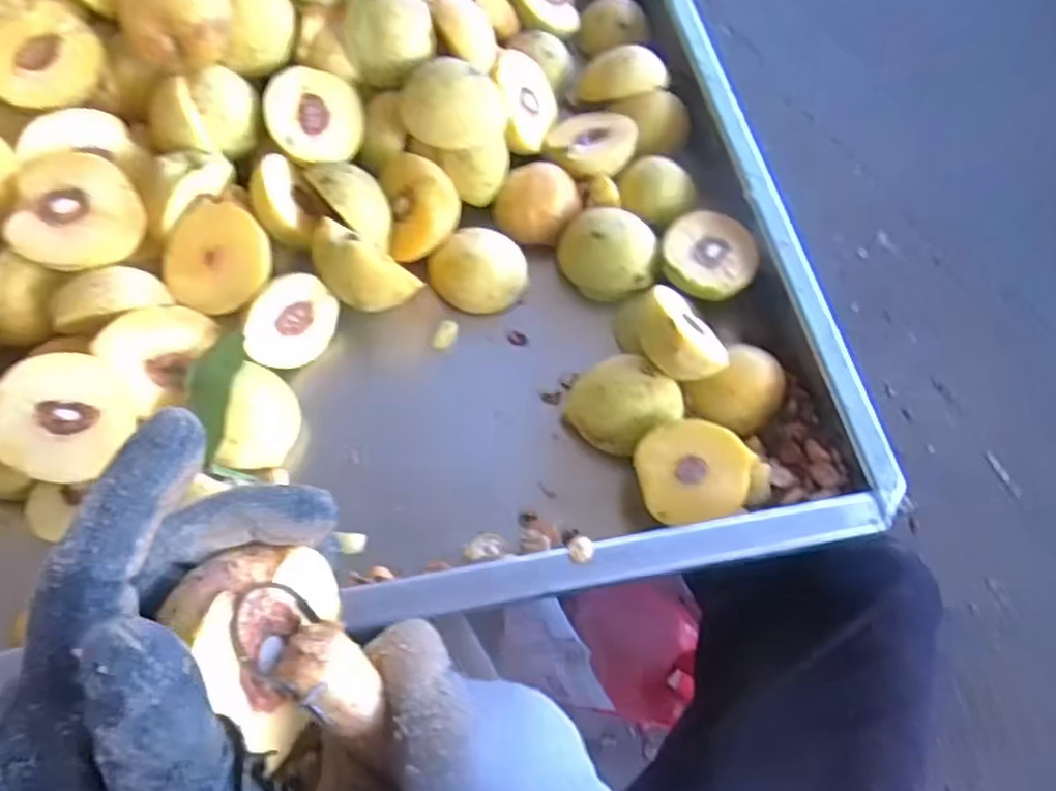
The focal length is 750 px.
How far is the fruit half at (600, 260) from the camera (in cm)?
52.6
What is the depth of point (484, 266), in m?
0.499
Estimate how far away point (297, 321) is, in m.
0.460
